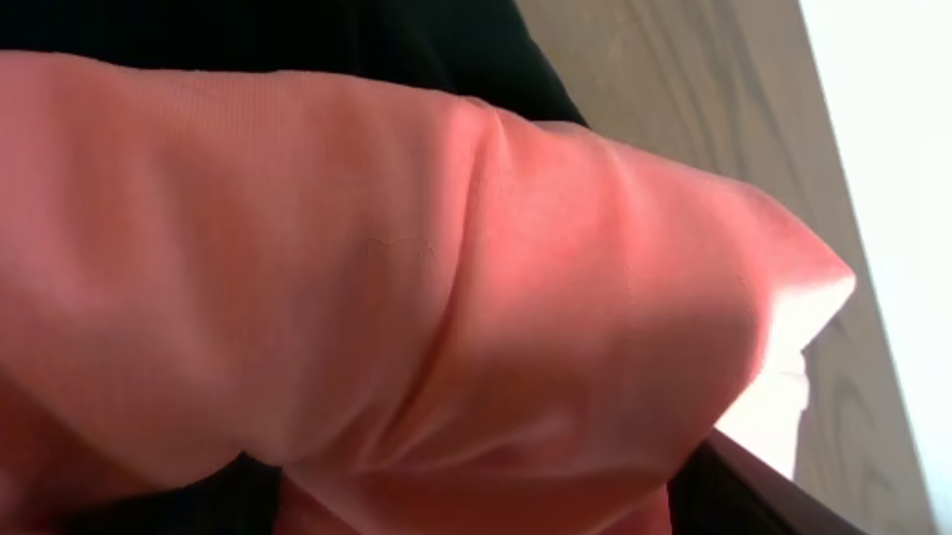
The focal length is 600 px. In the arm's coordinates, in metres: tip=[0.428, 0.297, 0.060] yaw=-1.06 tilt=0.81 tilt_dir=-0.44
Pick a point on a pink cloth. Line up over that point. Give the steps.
Pink cloth: pixel (390, 288)
Going straight down, the gripper lands at: (457, 446)
Offset right in the image ≈ -0.014 m
Offset up in the image ≈ 0.026 m
Image right, in the arm's axes = (cos(yaw), sin(yaw)) = (cos(-1.06), sin(-1.06)) = (0.489, -0.872)
Image up, in the arm's axes = (-sin(yaw), cos(yaw)) = (0.872, 0.489)
Move = offset right × image right + offset up × image up = -0.014 × (0.489, -0.872) + 0.026 × (0.872, 0.489) = (0.016, 0.025) m
Goal = tip + move = (0.428, 0.297) + (0.016, 0.025) = (0.444, 0.322) m
Length of the move = √(0.016² + 0.025²) = 0.030 m
Already lined up (within 0.02 m)? 0.030 ≥ 0.02, so no
